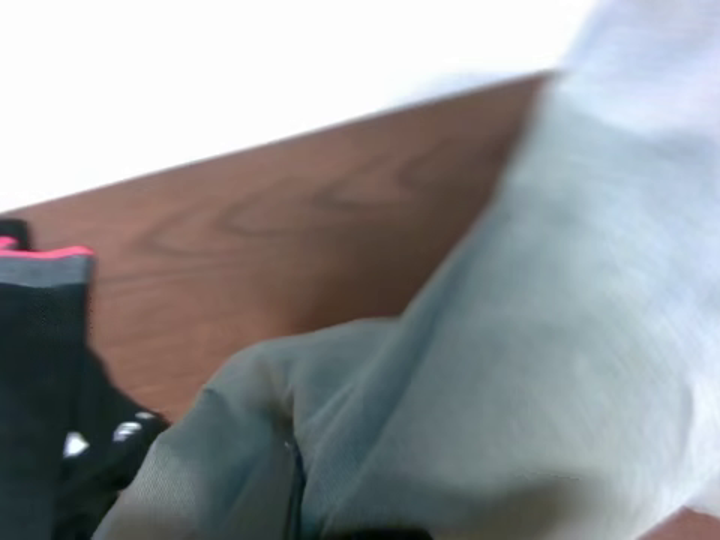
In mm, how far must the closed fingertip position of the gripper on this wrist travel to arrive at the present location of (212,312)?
392

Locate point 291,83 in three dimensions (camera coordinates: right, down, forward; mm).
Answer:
(-74, -200, 517)

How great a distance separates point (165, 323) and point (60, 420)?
0.121 metres

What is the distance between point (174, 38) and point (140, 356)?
0.296 metres

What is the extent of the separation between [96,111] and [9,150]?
4.03 inches

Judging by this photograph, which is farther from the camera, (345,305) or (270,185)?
(270,185)

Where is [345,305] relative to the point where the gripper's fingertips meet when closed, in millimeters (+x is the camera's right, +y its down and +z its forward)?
(-6, 0, 372)

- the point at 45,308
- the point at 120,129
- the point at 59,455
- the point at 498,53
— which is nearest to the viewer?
the point at 59,455

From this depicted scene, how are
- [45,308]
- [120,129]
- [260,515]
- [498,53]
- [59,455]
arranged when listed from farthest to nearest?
[498,53], [120,129], [45,308], [59,455], [260,515]

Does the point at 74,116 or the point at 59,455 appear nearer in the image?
the point at 59,455

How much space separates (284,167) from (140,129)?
16.0cm

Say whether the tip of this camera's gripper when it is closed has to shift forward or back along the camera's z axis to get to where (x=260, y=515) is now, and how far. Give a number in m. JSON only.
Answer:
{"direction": "back", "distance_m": 0.034}

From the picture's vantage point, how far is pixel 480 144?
567 mm

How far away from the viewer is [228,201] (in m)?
0.530

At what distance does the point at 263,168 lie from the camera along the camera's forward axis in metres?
0.553

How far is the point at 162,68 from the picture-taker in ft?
1.486

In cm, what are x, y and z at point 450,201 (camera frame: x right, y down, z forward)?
(9.5, -7.2, 52.8)

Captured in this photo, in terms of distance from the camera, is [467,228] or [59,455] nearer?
[59,455]

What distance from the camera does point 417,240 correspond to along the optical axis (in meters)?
0.503

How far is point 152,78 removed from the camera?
458 mm

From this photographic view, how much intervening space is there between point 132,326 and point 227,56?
279 mm

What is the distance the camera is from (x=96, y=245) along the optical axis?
502mm

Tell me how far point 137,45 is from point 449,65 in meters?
0.336

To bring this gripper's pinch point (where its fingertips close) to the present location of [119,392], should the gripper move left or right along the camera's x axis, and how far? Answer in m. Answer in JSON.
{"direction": "left", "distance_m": 0.208}

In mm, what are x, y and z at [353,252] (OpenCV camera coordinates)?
(-8, -17, 497)

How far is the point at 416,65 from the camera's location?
550mm

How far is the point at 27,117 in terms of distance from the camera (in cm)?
44.7
